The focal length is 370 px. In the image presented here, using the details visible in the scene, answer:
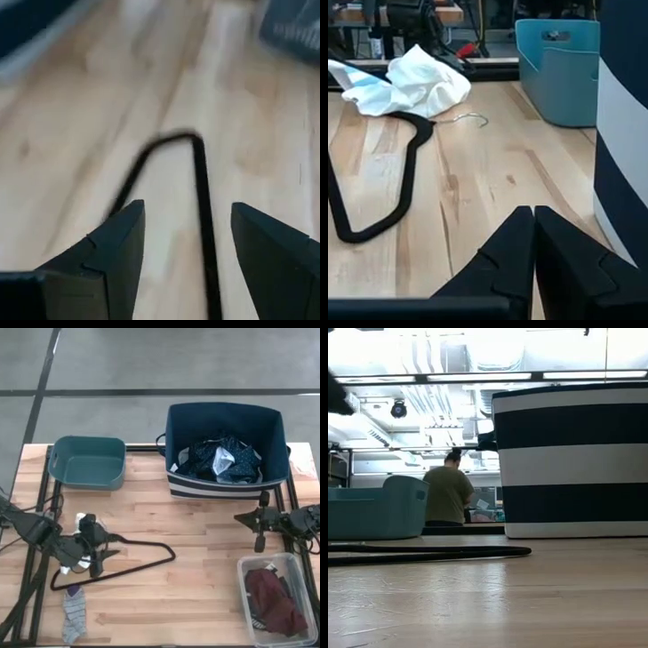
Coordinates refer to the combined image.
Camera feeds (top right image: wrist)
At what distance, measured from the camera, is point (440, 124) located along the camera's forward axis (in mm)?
556

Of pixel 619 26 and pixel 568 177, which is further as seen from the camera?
pixel 568 177

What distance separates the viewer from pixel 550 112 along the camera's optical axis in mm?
558

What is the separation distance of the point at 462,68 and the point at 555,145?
32.9 cm

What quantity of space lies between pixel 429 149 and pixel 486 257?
0.42 meters

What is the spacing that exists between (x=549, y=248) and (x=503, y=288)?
0.02m

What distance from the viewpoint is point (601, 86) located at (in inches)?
12.03

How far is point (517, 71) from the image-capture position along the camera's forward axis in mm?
753

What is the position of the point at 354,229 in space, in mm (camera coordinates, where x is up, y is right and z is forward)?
(-65, -125, 348)

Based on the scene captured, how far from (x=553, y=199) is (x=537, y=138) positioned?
144 millimetres

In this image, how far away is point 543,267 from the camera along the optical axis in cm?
8.8

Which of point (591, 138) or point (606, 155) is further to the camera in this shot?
point (591, 138)

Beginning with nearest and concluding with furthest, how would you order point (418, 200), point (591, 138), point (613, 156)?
point (613, 156)
point (418, 200)
point (591, 138)

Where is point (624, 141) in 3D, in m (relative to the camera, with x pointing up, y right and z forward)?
(0.014, 0.100, 0.264)

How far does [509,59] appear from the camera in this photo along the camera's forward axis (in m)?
0.80

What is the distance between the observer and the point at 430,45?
711 millimetres

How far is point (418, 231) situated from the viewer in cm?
34.8
